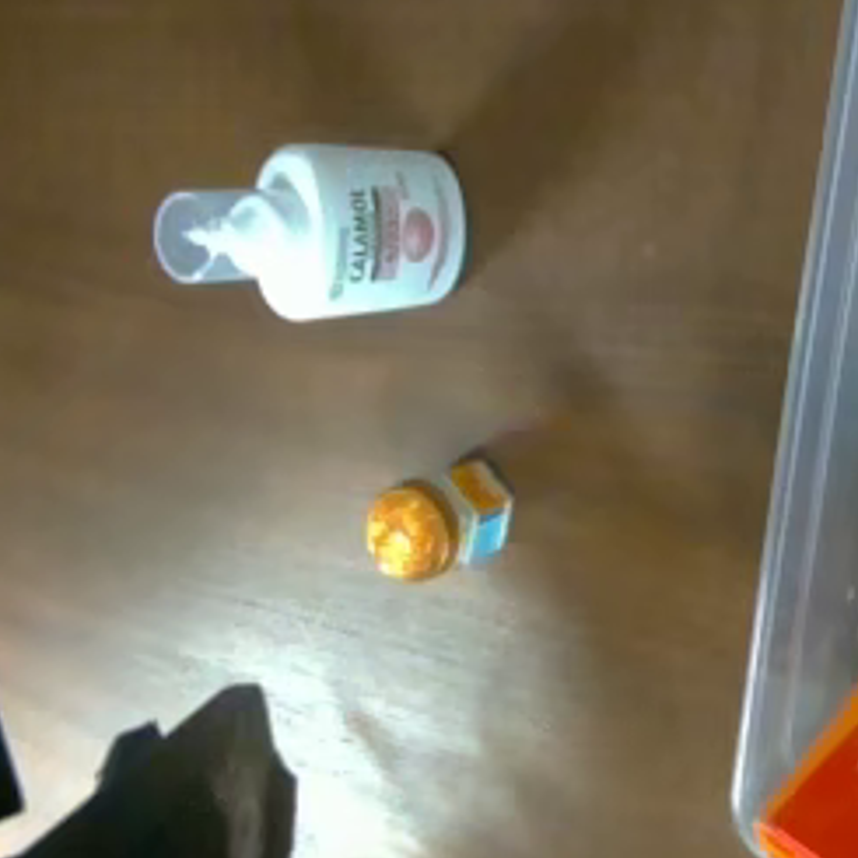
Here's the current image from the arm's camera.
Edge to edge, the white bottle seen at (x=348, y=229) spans 6 cm.
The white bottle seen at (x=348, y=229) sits 41 cm from the camera.
